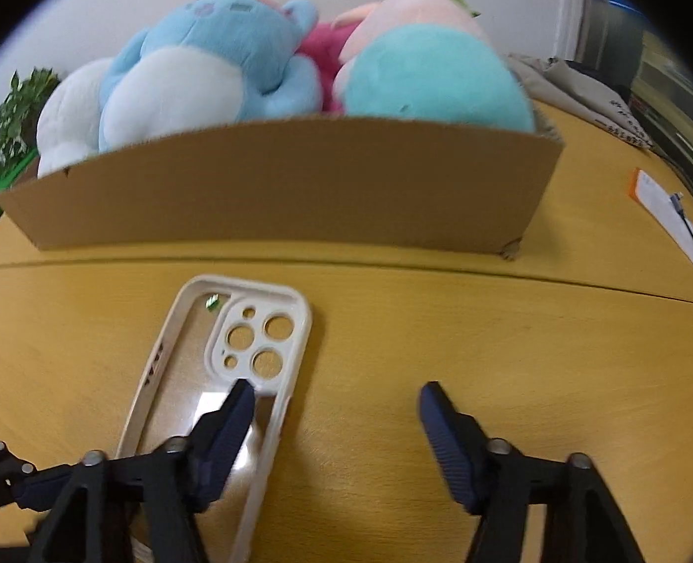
What's the z-distance of the surface at (198,490) from the camera? Measure in centimeters. Return JSON.
Answer:
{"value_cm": 5.7}
I want to know how far the surface at (180,64) is from the camera. Measure in centimeters. Return JSON.
Answer:
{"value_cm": 12.6}
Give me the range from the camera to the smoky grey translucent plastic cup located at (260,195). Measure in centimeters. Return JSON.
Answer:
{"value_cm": null}
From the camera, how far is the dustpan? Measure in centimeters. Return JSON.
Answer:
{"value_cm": null}
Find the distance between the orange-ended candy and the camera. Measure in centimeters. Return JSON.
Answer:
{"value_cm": null}
What's the as-the-crow-flies distance from the case located at (216,386) to the surface at (449,362)? Measure in centimeters. Return JSON.
Answer:
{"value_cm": 10.8}
